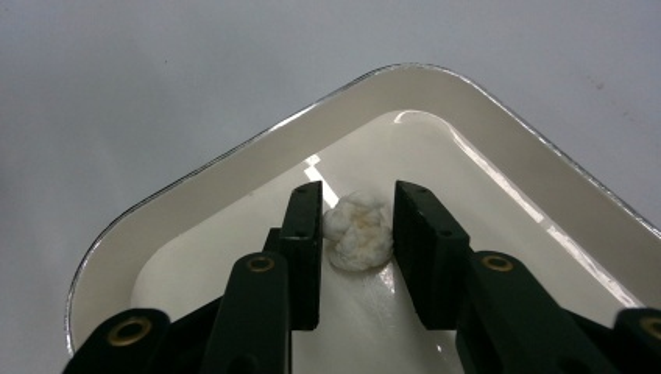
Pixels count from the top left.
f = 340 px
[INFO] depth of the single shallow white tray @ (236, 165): 0.119 m.
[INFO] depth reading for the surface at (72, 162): 0.145 m.
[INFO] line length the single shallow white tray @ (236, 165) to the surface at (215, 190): 0.012 m.
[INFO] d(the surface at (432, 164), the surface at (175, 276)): 0.099 m.
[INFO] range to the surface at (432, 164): 0.125 m.
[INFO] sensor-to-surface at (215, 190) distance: 0.120 m.
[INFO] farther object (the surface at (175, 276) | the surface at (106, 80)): The surface at (106, 80).
